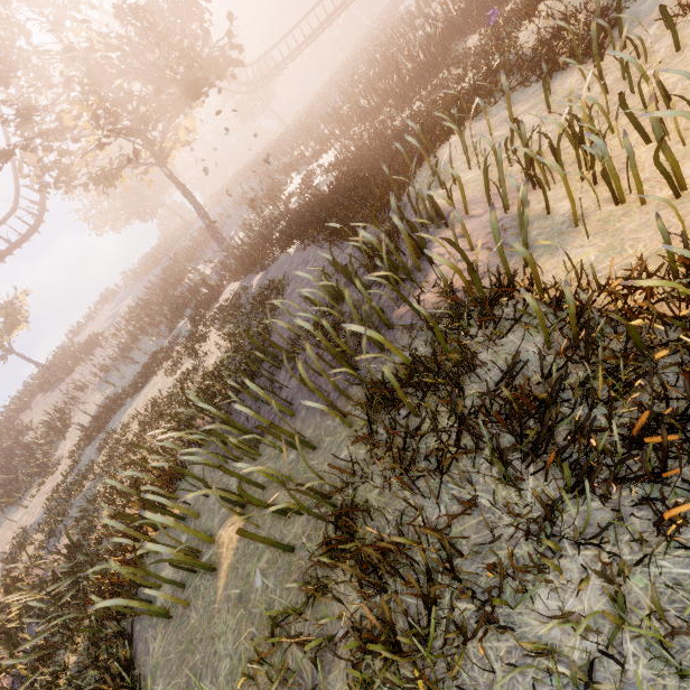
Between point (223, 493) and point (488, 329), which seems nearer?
point (488, 329)

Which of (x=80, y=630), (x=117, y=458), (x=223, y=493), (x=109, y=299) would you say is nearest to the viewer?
(x=223, y=493)

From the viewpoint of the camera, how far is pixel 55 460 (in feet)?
62.6

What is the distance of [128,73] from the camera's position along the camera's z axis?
12474 millimetres

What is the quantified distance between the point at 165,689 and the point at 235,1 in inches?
4222

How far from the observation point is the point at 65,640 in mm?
6440

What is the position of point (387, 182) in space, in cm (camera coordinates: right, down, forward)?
(105, -409, 901)

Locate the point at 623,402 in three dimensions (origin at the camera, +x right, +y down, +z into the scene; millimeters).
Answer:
(2046, 425, 2636)

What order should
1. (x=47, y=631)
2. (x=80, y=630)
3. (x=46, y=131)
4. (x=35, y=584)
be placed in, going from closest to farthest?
(x=80, y=630) < (x=47, y=631) < (x=35, y=584) < (x=46, y=131)

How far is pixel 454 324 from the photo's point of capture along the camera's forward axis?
4.12 meters

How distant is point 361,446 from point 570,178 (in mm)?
5287

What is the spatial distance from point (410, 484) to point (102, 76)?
17284mm

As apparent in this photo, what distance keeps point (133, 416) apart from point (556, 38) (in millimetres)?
17740

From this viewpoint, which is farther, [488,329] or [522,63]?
[522,63]

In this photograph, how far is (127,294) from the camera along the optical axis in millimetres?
41634

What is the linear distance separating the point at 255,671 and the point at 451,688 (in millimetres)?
1936

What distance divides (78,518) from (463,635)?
12.9 m

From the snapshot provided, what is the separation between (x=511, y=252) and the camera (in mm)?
4814

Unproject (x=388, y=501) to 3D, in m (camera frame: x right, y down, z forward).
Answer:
(0.41, 1.48, 3.39)

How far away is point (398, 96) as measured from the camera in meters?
15.9

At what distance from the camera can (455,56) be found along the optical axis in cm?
1409

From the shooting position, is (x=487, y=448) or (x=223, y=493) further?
(x=223, y=493)

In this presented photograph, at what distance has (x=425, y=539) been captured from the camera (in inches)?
114
